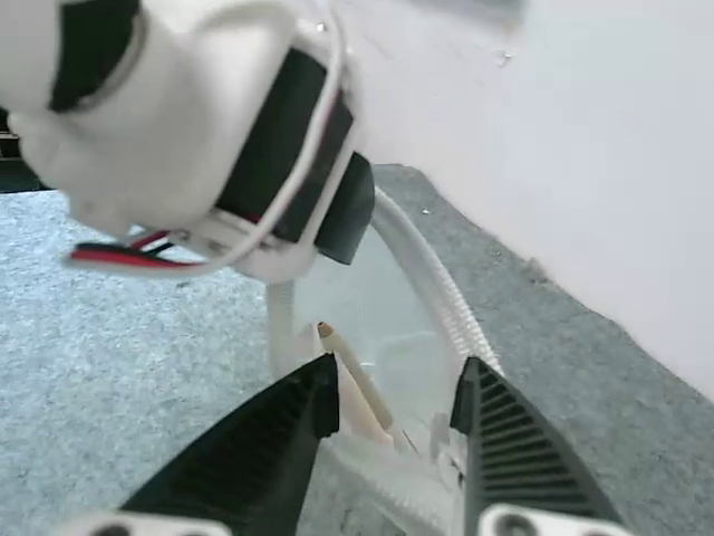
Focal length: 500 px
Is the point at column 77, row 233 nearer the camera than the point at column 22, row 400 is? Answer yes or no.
No.
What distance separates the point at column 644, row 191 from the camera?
485 mm.
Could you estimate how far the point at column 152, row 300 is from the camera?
414 mm.
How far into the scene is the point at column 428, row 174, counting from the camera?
736 mm.
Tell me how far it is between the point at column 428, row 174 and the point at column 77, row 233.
459 mm.
